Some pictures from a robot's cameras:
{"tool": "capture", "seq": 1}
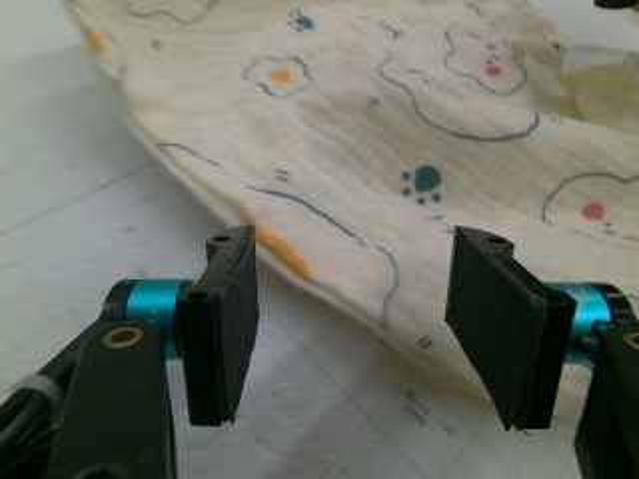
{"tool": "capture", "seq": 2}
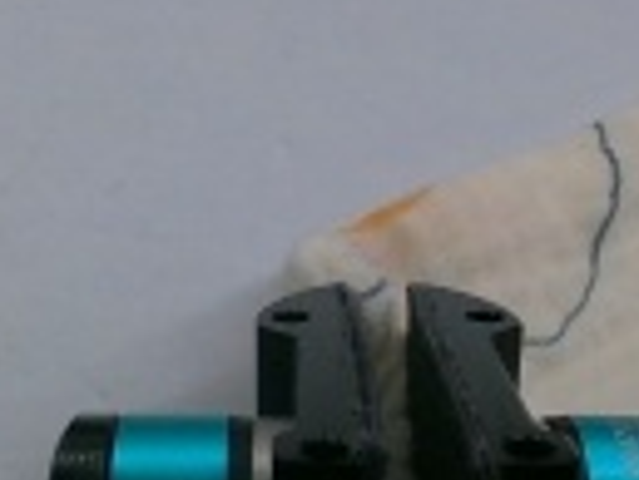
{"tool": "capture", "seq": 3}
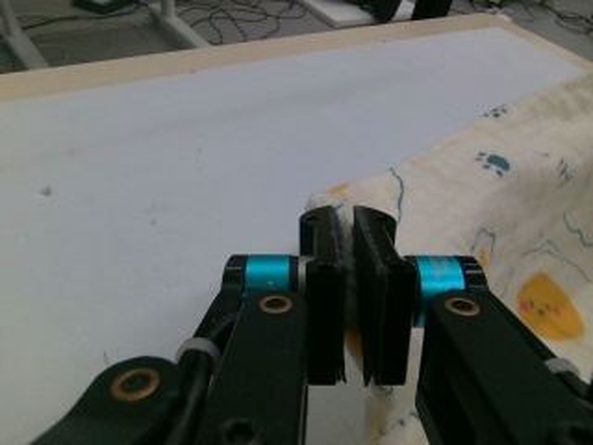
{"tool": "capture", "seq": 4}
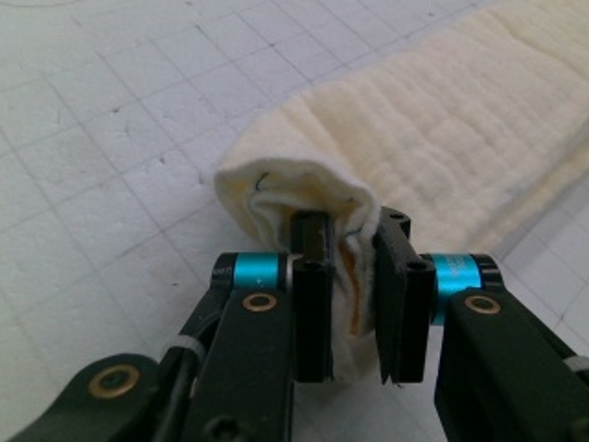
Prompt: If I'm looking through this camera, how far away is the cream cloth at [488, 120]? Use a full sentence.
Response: The photo places the cream cloth at [488, 120] at a depth of 11cm.

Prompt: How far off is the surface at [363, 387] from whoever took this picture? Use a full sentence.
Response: The range from the camera to the surface at [363, 387] is 10cm.

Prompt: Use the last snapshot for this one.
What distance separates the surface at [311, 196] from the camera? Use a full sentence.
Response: Along the camera's viewing axis, the surface at [311, 196] is 9cm out.

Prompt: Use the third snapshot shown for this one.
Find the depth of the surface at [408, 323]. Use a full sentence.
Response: From where the picture was taken, the surface at [408, 323] is about 8cm away.

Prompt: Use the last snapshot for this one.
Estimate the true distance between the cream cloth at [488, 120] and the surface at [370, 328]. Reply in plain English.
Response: Straight-line distance, the cream cloth at [488, 120] to the surface at [370, 328]: 7cm.

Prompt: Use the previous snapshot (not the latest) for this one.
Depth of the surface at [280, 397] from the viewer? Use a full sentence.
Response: The distance between the lens and the surface at [280, 397] is 5cm.

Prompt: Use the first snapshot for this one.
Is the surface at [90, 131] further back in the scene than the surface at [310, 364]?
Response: Yes

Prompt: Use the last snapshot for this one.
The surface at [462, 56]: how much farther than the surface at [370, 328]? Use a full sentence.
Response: Relative to the surface at [370, 328], the surface at [462, 56] is further back by 5cm.

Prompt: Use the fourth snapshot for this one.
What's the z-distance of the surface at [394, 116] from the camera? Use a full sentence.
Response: The distance between the lens and the surface at [394, 116] is 11cm.

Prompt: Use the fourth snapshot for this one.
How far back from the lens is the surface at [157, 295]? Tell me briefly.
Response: The surface at [157, 295] sits 11cm from the camera.

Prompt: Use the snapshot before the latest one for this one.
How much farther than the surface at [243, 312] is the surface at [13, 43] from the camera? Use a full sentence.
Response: With the surface at [243, 312] set to zero depth, the surface at [13, 43] sits at 134cm.

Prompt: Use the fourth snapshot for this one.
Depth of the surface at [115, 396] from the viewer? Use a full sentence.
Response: The camera sees the surface at [115, 396] at a depth of 5cm.

